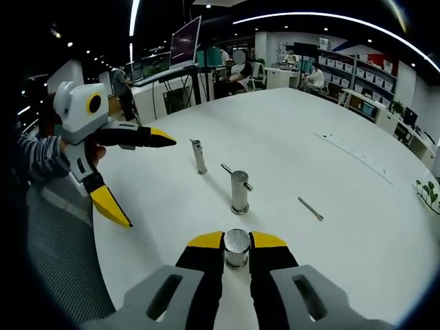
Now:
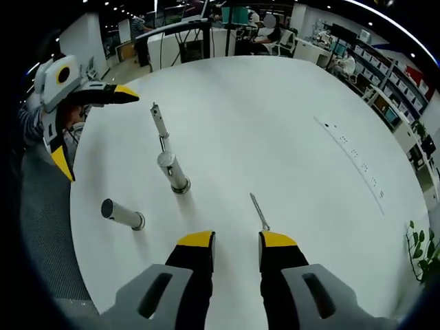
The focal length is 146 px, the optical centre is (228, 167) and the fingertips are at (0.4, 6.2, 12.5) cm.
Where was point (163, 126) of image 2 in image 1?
[202, 161]
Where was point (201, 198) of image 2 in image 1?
[262, 212]
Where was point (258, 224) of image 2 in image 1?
[313, 219]
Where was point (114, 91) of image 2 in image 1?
[150, 133]
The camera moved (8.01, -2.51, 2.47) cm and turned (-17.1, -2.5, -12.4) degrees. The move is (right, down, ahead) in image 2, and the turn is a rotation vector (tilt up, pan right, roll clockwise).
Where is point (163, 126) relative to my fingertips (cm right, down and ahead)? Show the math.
Match in image 1: (202, 161)
Lens distortion: too large to triangulate
Depth ~ 20.5 cm
Right of the camera ~ -10.1 cm
Down from the camera ~ -6.5 cm
Offset = (right, down, depth) - fingertips = (-10.1, -6.5, 20.5) - (0.4, 6.2, 12.5) = (-10.5, -12.7, 8.0) cm
Between the fingers? no
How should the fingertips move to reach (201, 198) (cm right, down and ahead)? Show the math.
Match in image 1: (262, 212)
Lens distortion: small
With the camera's turn undone = (262, 212) rotated by (17.1, 2.5, 12.4) degrees = (261, 174)
Parallax in x = 261 - 201 = 60 px
Pixels from centre = 261 - 228 = 33 px
Depth = (focal length * move right - pixels from centre * move ahead) / parallax = (146 * 8.01 - 33 * 2.47) / 60 = (1169.46 - 81.51) / 60 = 1087.95 / 60 = 18.1 cm
Right of the camera ~ -3.6 cm
Down from the camera ~ 3.9 cm
Offset = (right, down, depth) - fingertips = (-3.6, 3.9, 18.1) - (0.4, 6.2, 12.5) = (-4.0, -2.3, 5.6) cm
Between the fingers? no
